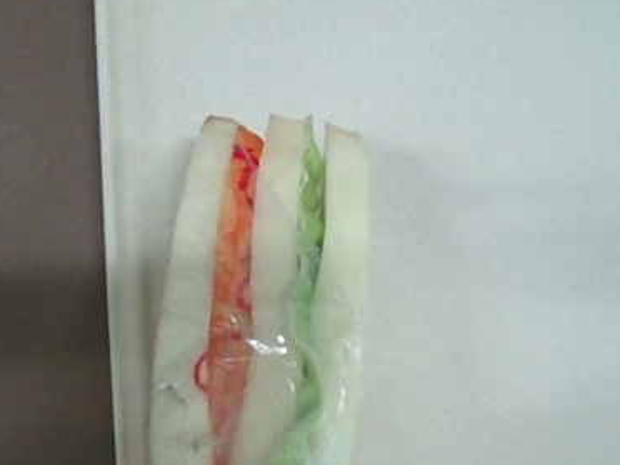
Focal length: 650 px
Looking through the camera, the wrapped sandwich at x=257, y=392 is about 12.5 cm away.
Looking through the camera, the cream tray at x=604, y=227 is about 23.7 cm away.
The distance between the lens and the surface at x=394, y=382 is 23.1 cm.
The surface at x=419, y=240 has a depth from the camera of 23.0 cm.
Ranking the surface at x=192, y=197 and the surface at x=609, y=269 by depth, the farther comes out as the surface at x=609, y=269.
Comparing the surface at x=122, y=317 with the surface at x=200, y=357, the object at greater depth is the surface at x=122, y=317.
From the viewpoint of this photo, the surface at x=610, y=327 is 24.0 cm away.
